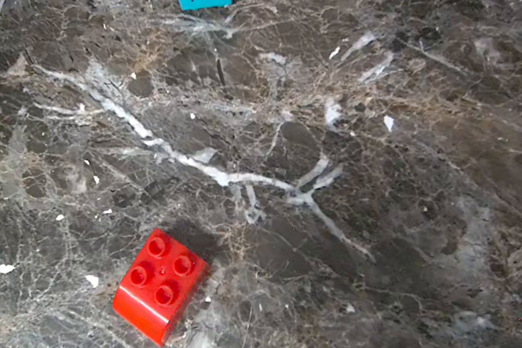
**Question:** Find the distance between the red lego brick near x=165, y=275 and the camera. [m] A rough figure will do. Tell me briefly.
**Answer:** Close to 0.21 metres.

**Question:** Check whether the red lego brick near x=165, y=275 measures more than 0.02 metres from side to side. Reply YES or NO.
**Answer:** YES.

